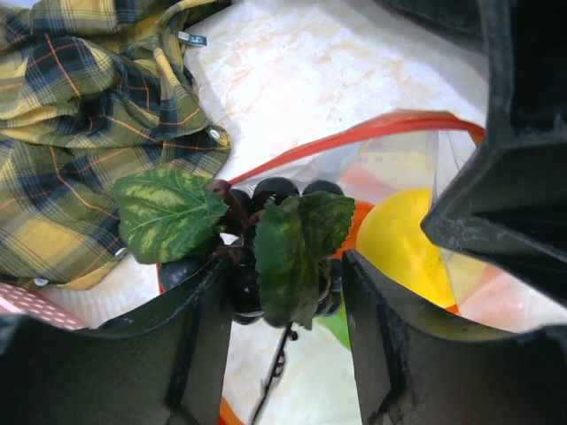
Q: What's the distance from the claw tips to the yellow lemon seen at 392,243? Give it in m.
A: 0.081
